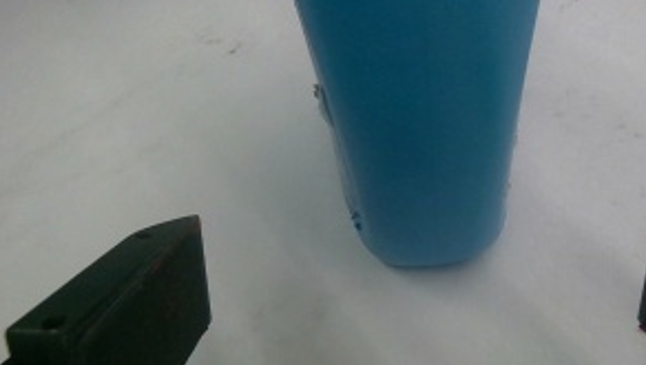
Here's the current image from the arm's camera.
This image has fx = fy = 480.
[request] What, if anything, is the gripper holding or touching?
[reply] Nothing
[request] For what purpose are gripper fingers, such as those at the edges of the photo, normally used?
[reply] Grasping objects
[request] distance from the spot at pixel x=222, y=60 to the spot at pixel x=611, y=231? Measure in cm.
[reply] The straight-line distance between the spot at pixel x=222, y=60 and the spot at pixel x=611, y=231 is 20.9cm.
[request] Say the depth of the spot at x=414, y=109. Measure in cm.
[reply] From the look of it, the spot at x=414, y=109 is 10.9cm from the camera.
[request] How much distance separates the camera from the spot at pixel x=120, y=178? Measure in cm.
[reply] Looking through the camera, the spot at pixel x=120, y=178 is about 23.5cm away.
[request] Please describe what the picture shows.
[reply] A smooth blue object with rounded lower corners and a tapering shape is seen against a pale whitish surface, with dark gripper fingers partly visible at the left and right edges.
